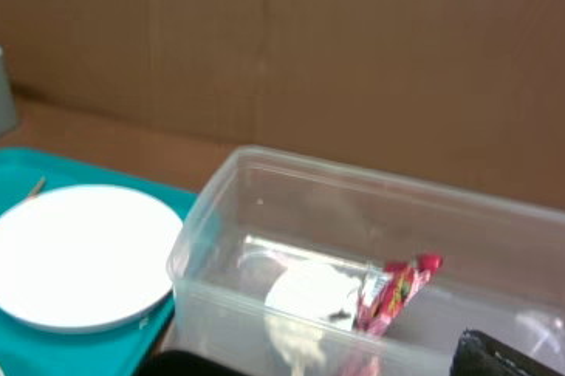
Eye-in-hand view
Along the gripper's own axes, the teal plastic tray seen at <67, 370> is offset from the fingertips by 10.4 cm left, 20.9 cm down and 19.8 cm forward.
